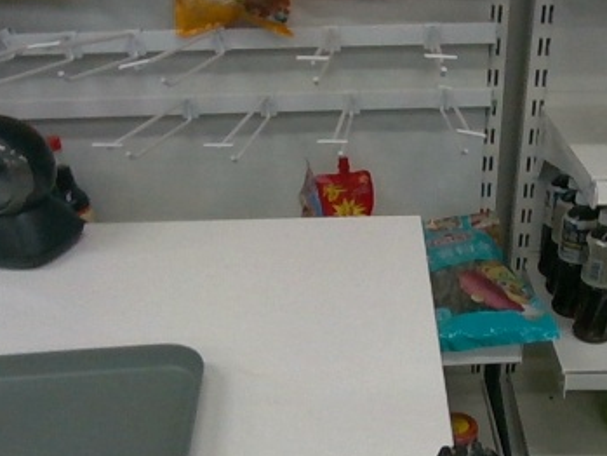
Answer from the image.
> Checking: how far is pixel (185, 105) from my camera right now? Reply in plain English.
About 117.6 cm.
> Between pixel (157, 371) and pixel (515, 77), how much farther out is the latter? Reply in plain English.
About 60.9 cm.
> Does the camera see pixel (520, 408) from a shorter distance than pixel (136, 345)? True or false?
False
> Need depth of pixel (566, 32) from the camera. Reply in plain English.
Roughly 108.0 cm.
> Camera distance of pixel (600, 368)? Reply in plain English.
That's 95.1 cm.
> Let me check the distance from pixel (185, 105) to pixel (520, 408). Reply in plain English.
My estimate is 79.5 cm.
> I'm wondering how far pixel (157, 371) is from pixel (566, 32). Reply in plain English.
~86.2 cm
